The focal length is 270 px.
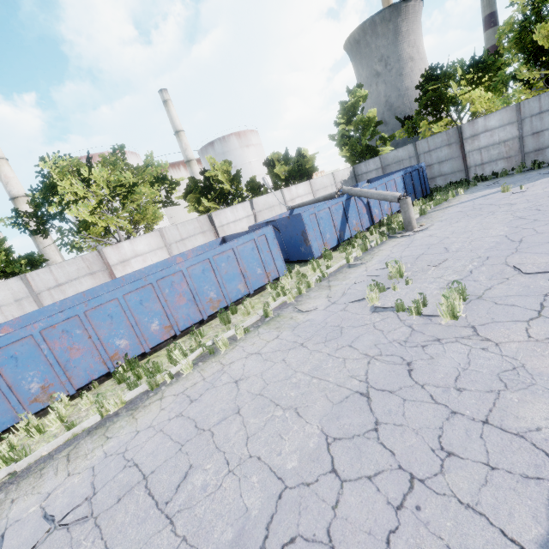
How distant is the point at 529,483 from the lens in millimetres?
2512

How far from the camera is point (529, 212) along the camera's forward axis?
30.2 ft

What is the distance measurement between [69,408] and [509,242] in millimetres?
12291

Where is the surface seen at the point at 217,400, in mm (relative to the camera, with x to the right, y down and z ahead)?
(-1089, 2398, 5238)

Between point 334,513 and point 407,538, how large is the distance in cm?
68

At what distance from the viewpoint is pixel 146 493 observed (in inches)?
149

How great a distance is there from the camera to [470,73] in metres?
20.2

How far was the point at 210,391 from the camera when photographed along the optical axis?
5.58 metres

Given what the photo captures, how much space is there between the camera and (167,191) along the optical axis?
60.3 feet

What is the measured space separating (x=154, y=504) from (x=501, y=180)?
20.7 meters

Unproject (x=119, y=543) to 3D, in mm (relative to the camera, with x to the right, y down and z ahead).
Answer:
(-1838, 3192, 3258)

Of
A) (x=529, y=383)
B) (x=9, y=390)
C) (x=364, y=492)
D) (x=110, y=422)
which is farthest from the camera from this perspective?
(x=9, y=390)

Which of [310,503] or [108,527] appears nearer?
[310,503]

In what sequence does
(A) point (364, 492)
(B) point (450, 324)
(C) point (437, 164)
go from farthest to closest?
(C) point (437, 164) > (B) point (450, 324) > (A) point (364, 492)

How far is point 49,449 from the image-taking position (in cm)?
545

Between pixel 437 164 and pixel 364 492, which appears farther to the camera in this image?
pixel 437 164

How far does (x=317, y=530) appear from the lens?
2.71 metres

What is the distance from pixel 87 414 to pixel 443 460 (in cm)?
715

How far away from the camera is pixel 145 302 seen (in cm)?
822

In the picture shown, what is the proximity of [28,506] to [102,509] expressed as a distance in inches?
62.8

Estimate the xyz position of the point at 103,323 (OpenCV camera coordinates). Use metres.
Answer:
(-4.73, 1.36, 7.59)

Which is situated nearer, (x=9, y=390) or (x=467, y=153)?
(x=9, y=390)

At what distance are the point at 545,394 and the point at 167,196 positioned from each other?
1975 cm
